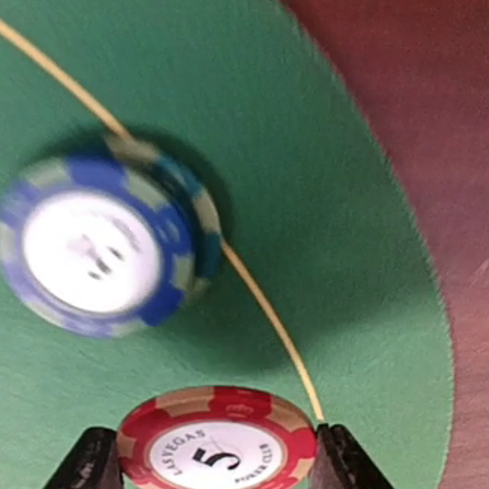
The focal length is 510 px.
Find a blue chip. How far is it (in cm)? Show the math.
Location: (92, 241)
Edge pixels: (2, 200), (186, 292)
Size in pixels = sqrt((186 - 2)^2 + (292 - 200)^2) = 206 px
Real size ≈ 4.0 cm
Distance from the camera = focal length * real size / size in pixels = 510 * 4.0 / 206 = 9.9 cm
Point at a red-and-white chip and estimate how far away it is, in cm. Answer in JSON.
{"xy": [217, 446], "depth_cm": 8.4}
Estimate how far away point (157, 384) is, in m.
0.117
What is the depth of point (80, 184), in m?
0.091
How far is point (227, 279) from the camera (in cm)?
10.6
